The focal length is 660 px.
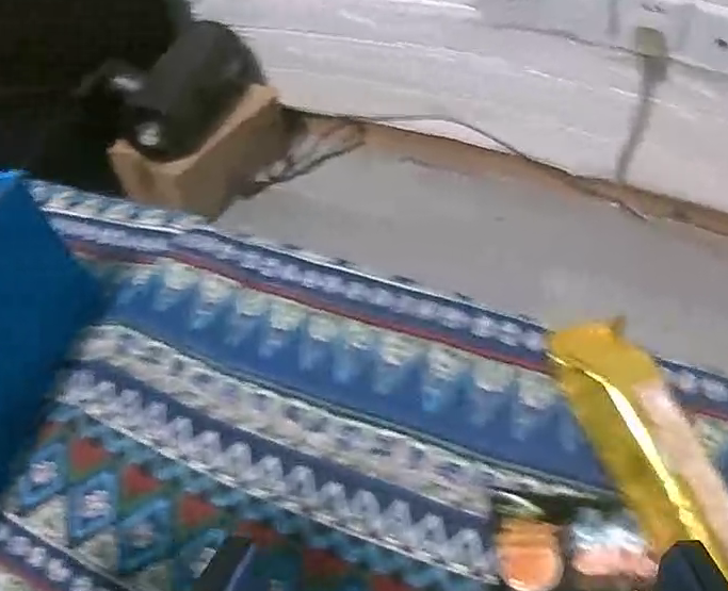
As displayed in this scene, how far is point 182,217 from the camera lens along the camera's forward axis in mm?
434

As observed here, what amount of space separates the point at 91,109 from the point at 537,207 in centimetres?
67.9

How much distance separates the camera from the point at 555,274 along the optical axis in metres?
0.84

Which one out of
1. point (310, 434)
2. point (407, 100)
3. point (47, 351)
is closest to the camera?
point (310, 434)

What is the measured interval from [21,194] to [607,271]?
2.323 feet

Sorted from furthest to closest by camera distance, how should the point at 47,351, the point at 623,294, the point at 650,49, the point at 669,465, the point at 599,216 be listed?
the point at 599,216
the point at 623,294
the point at 650,49
the point at 47,351
the point at 669,465

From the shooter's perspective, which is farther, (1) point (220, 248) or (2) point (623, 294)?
(2) point (623, 294)

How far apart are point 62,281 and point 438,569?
0.28 meters

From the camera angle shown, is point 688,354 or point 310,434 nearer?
point 310,434

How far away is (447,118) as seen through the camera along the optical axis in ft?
3.11

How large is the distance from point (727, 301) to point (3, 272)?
2.626ft

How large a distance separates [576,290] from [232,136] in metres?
0.55

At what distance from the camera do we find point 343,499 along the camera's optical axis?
12.29 inches

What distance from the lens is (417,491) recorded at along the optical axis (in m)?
0.31

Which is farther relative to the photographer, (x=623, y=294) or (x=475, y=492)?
(x=623, y=294)

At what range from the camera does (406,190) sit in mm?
972

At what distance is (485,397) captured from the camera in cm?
32.4

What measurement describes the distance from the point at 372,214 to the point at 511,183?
20.7cm

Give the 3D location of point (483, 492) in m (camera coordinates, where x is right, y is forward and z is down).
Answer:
(0.056, 0.302, 0.094)

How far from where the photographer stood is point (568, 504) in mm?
278

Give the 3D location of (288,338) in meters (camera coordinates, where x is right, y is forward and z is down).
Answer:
(-0.042, 0.363, 0.023)

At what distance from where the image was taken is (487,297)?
2.761 ft

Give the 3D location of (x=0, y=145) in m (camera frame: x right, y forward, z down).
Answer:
(-0.509, 0.803, -0.221)
